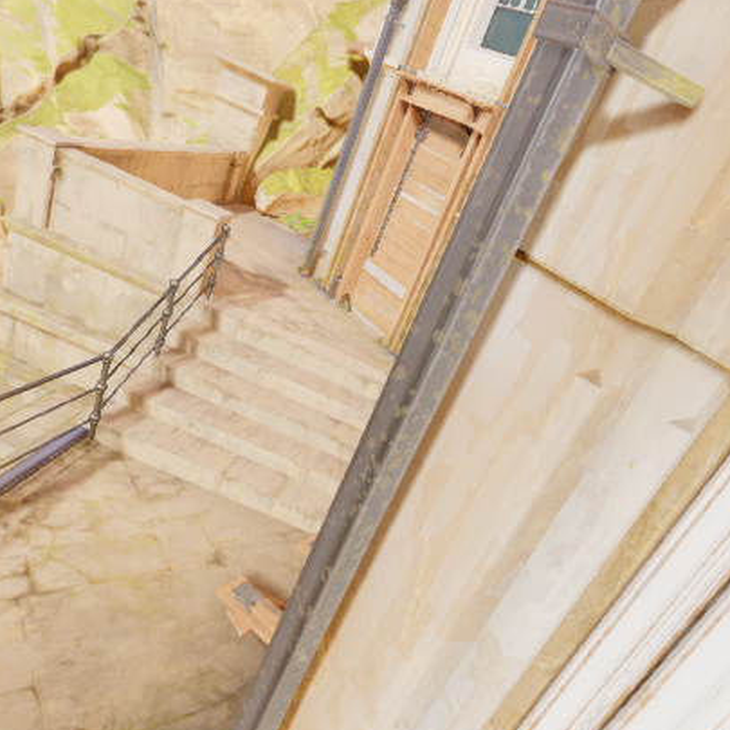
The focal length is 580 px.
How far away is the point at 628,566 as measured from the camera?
1.56 meters

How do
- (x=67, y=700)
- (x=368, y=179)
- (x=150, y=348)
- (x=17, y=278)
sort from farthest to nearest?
(x=368, y=179) → (x=17, y=278) → (x=150, y=348) → (x=67, y=700)

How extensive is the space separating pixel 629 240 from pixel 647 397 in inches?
16.2

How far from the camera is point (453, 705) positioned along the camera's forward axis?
1905 mm

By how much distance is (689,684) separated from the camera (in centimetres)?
147

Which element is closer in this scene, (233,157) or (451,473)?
(451,473)

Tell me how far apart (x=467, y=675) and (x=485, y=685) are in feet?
0.24

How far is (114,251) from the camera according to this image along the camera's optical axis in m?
7.86

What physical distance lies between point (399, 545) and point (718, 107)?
5.01 feet

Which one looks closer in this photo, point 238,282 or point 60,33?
point 238,282

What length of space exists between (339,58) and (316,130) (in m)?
1.60

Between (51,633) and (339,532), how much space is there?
3.55 meters

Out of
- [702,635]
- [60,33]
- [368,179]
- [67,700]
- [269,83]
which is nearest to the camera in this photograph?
[702,635]

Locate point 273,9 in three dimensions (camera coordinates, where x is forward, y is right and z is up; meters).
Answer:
(13.74, -1.94, 7.78)

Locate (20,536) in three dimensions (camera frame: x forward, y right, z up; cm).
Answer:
(485, -276, -141)

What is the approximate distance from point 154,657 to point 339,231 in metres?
7.45

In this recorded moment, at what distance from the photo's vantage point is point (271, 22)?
45.2ft

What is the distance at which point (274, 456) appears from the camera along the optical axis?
6.42m

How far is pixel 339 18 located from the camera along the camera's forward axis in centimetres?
1373

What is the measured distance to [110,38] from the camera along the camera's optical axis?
1460 cm

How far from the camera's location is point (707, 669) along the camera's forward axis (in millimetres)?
1436

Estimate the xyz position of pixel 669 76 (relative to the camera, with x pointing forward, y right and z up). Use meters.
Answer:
(1.24, 0.66, 0.62)

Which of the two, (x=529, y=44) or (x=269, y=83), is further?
(x=269, y=83)
